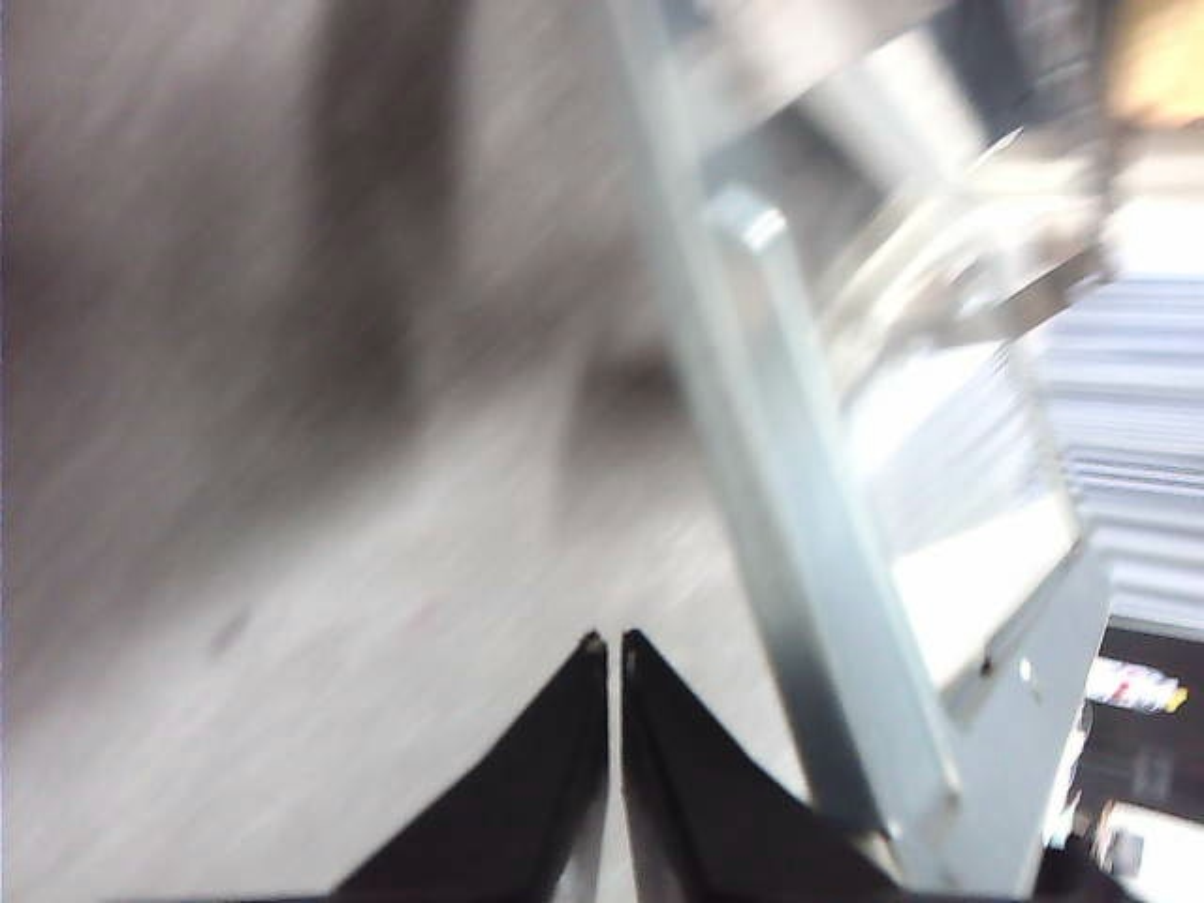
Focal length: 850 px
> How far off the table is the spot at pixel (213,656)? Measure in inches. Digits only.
0.0
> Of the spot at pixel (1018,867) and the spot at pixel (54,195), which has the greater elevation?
spot at pixel (1018,867)
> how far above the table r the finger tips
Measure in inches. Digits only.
2.4
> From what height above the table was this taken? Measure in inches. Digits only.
4.9
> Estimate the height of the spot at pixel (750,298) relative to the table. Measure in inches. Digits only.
2.2
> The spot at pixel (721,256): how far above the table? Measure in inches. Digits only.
1.9
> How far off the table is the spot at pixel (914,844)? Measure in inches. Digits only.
3.6
